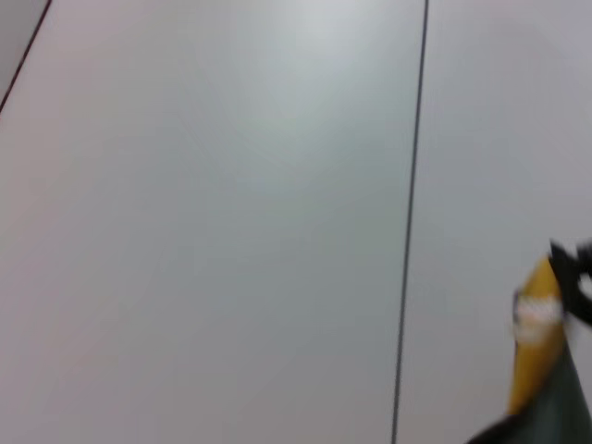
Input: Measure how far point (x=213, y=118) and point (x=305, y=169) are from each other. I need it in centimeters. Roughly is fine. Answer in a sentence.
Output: The distance separating point (x=213, y=118) and point (x=305, y=169) is roughly 11 centimetres.
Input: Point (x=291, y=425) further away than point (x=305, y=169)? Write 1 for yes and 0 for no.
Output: 0
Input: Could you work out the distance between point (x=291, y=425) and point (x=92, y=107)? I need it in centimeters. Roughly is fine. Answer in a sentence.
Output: A straight line from point (x=291, y=425) to point (x=92, y=107) would be 34 centimetres long.
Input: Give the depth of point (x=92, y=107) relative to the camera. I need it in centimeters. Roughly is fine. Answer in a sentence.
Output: Seen from the camera, point (x=92, y=107) lies at a depth of 54 centimetres.
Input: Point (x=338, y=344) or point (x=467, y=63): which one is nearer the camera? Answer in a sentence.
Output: Comparing point (x=338, y=344) with point (x=467, y=63), the nearer to the camera is point (x=338, y=344).
